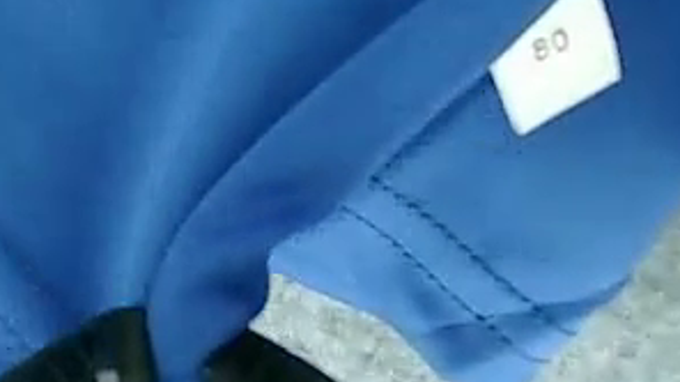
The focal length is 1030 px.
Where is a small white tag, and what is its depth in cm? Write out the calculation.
Location: (554, 51)
Edges: (497, 87), (610, 22)
Size in the image = sqrt((610 - 497)**2 + (87 - 22)**2) = 130 px
True size ~ 1.8 cm
Distance from the camera = focal length * true size / size in the image = 1030 * 1.8 / 130 = 14.3 cm
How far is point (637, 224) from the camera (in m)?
0.159
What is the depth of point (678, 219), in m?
0.180
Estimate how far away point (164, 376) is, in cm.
12.5
